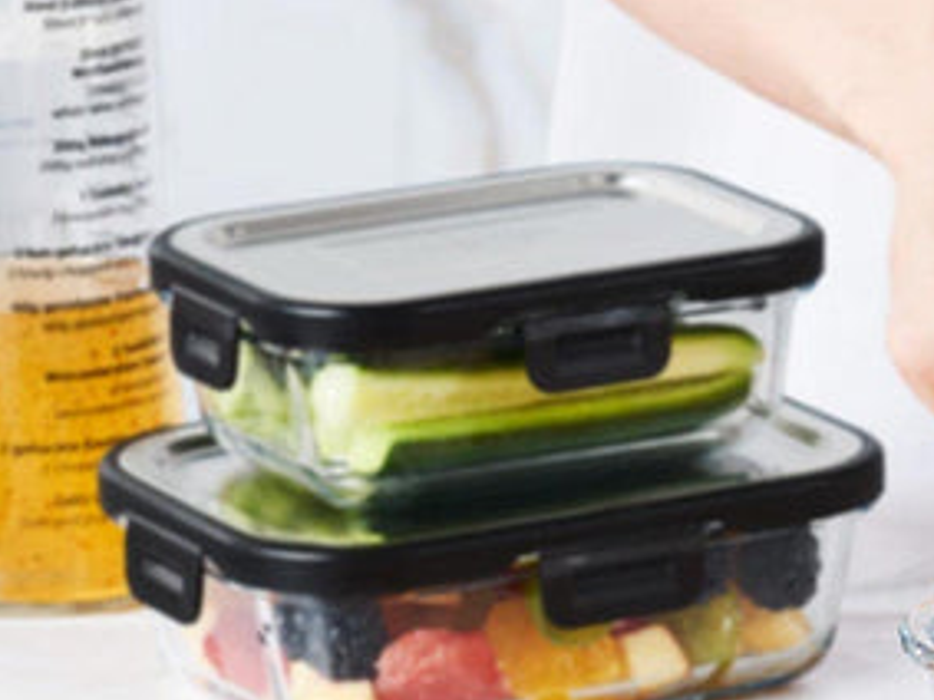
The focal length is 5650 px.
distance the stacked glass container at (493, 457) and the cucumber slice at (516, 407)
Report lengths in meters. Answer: Roughly 0.013 m in a straight line.
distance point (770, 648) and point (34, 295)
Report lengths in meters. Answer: Roughly 0.211 m in a straight line.
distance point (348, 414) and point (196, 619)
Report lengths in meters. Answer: Roughly 0.084 m in a straight line.
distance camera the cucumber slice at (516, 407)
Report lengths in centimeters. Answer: Depth: 133.9 cm.
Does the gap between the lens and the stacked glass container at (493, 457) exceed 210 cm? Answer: no
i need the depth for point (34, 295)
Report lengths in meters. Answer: Estimated at 1.432 m.
